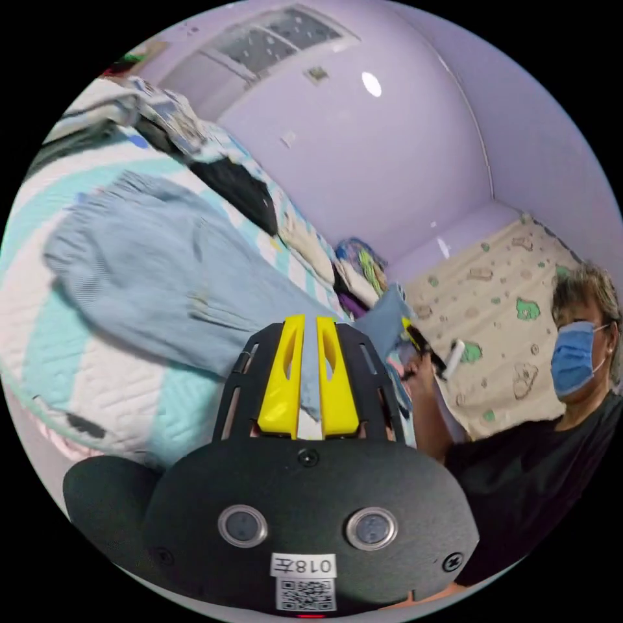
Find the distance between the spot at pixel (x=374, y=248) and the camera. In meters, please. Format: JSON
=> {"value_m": 2.137}
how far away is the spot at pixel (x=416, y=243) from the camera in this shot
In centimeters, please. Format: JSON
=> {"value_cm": 213.0}
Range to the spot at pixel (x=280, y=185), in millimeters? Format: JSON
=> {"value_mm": 1477}
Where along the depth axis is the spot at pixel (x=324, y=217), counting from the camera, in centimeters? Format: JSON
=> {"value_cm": 178.4}
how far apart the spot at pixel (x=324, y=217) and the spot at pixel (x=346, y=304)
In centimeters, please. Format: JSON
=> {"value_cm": 126.1}
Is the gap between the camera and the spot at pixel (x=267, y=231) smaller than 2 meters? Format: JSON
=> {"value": true}
